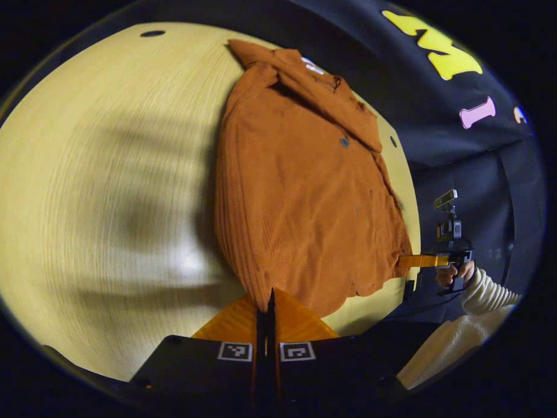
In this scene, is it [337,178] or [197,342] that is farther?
[337,178]

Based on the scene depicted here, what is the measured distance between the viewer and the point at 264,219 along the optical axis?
180mm

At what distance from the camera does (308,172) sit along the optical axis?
236 mm

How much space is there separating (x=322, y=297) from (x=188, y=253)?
0.162 meters

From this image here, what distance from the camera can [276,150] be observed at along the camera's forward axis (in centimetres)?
21.4

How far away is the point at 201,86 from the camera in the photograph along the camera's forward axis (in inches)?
6.91

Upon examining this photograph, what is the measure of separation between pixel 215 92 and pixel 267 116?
7.7 cm

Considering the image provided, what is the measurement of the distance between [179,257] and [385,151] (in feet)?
1.983

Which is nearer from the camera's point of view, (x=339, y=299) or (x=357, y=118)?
(x=339, y=299)

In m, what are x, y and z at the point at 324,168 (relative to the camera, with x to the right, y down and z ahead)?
(0.064, -0.064, 0.256)

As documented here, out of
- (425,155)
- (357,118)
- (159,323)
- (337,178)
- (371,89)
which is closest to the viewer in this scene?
(159,323)

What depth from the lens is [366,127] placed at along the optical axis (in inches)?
13.72

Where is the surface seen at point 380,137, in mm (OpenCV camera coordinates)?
(320, -253, 503)

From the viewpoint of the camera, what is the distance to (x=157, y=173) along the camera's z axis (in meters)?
0.138

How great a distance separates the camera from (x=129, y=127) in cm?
12.3

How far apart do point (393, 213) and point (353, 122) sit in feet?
0.800

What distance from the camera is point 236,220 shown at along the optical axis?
0.460ft

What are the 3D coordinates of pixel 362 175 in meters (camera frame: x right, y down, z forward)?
(0.153, -0.069, 0.322)

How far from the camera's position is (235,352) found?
0.193 feet

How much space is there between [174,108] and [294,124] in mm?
158

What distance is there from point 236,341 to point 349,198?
256 mm

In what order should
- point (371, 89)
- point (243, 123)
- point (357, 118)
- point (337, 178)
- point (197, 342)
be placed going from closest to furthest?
point (197, 342) → point (243, 123) → point (337, 178) → point (357, 118) → point (371, 89)

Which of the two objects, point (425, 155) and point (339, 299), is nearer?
point (339, 299)
